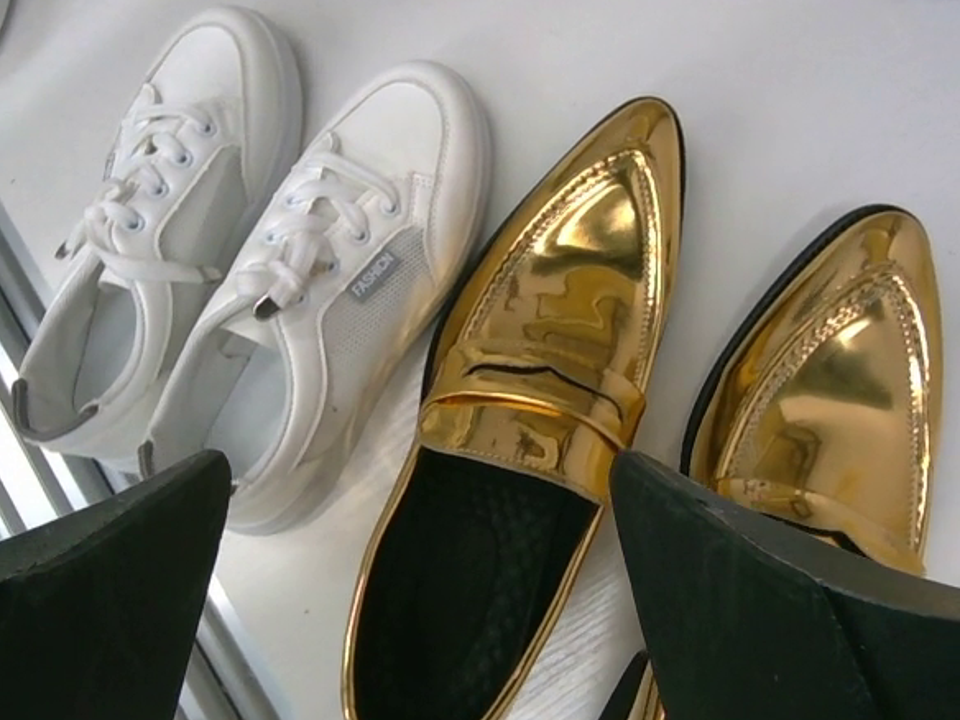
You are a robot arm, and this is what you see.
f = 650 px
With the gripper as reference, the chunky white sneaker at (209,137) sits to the left.
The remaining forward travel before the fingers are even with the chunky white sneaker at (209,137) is 0.19 meters.
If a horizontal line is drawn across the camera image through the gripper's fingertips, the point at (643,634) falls below it.
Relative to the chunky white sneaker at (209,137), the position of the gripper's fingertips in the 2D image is lower.
